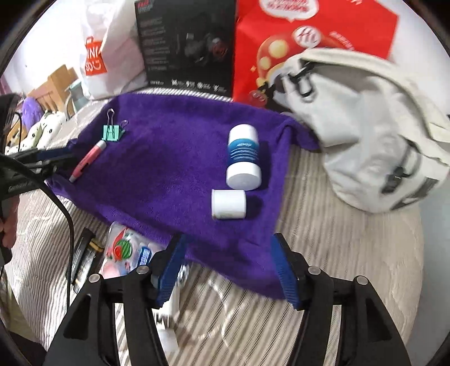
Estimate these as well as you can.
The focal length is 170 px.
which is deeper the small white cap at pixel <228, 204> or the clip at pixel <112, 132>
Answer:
The more distant is the clip.
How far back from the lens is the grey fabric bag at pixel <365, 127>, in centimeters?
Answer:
Close to 12.1 cm.
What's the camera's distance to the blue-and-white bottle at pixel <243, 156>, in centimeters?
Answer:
Depth: 17.9 cm.
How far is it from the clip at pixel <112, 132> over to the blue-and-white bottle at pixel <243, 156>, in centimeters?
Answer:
My estimate is 22.6 cm.
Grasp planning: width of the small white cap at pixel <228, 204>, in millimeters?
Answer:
The small white cap at pixel <228, 204>: about 33 mm.
